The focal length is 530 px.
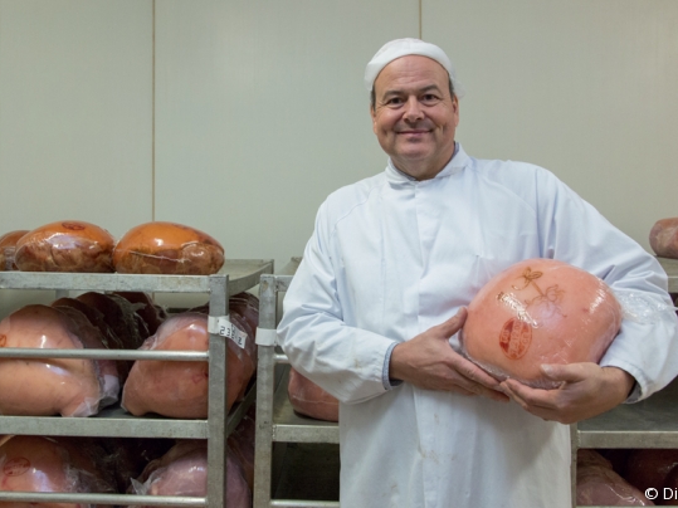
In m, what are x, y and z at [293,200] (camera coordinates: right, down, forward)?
(-0.18, -0.21, 2.12)

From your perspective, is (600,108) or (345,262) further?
(600,108)

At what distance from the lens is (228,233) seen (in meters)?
2.13

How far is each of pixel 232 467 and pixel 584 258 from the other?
40.4 inches

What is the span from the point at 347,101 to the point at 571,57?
885 mm

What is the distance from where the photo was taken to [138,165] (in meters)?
2.10

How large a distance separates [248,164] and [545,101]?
1.19 metres

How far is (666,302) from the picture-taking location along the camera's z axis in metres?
0.94

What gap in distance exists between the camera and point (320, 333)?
3.34 feet

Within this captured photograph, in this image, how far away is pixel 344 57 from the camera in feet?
6.86

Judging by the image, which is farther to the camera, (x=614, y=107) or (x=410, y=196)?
(x=614, y=107)

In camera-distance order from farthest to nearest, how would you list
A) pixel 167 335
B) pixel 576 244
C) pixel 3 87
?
pixel 3 87 → pixel 167 335 → pixel 576 244

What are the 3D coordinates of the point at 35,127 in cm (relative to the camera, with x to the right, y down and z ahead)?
(-123, -51, 209)

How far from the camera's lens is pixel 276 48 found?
2.09 metres

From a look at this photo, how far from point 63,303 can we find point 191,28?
120cm

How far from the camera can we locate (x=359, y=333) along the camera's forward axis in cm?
99

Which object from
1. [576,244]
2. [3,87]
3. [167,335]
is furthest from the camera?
[3,87]

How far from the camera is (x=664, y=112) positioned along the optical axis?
2.12m

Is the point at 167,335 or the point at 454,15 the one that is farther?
the point at 454,15

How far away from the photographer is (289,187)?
2120 millimetres

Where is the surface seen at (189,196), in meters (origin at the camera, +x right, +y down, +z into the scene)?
(-0.61, -0.23, 2.11)

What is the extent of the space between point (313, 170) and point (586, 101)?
1.10 meters

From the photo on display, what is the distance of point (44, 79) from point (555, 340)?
7.01ft
